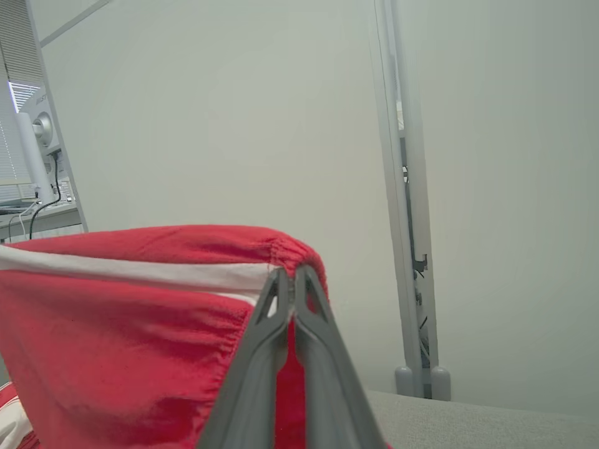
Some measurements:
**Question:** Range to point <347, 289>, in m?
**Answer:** 0.695

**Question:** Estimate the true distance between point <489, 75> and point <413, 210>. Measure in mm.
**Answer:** 264

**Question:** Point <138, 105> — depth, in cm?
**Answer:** 86.7

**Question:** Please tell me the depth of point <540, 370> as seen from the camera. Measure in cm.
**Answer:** 56.5

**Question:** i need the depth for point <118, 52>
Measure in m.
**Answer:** 0.869

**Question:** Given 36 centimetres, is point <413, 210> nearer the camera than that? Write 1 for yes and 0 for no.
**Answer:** 0

